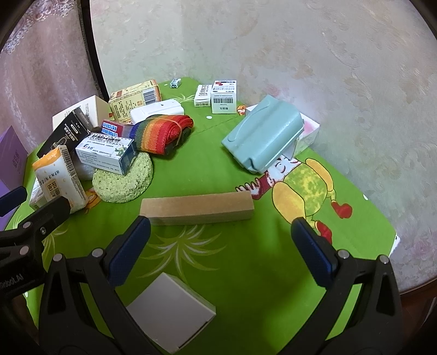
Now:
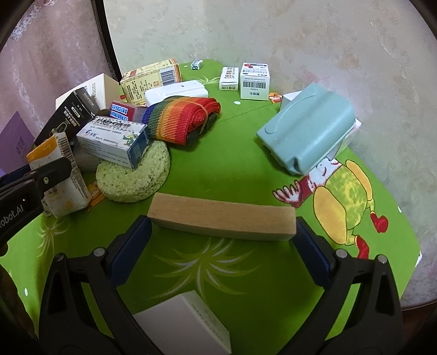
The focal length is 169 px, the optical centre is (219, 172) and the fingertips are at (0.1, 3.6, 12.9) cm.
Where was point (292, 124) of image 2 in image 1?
[249, 132]
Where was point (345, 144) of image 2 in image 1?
[302, 144]
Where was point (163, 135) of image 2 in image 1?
[146, 147]
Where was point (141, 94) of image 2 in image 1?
[126, 112]
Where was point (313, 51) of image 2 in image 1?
[274, 66]
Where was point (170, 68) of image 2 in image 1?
[151, 88]
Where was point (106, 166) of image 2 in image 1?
[101, 174]
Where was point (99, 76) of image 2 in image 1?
[91, 98]
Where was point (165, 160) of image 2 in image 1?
[148, 168]
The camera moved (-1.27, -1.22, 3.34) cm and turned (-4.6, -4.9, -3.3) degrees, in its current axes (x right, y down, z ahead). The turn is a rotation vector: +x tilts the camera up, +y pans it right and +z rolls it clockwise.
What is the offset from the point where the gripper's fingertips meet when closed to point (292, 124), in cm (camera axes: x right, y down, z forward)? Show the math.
Same point in image 1: (249, 132)
Lens distortion: too large to triangulate
Depth: about 12.4 cm
Right of the camera: about 5.9 cm
Down from the camera: about -3.9 cm
From the fingertips = (right, down, depth) - fingertips = (5.9, -3.9, 12.4) - (0.1, 3.6, 12.9) = (5.8, -7.5, -0.5) cm
Between the fingers? no
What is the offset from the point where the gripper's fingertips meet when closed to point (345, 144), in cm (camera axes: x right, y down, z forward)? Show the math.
Same point in image 1: (302, 144)
Lens distortion: too large to triangulate
Depth: about 13.5 cm
Right of the camera: about 12.8 cm
Down from the camera: about -2.9 cm
From the fingertips = (right, down, depth) - fingertips = (12.8, -2.9, 13.5) - (0.1, 3.6, 12.9) = (12.7, -6.5, 0.6) cm
Between the fingers? no
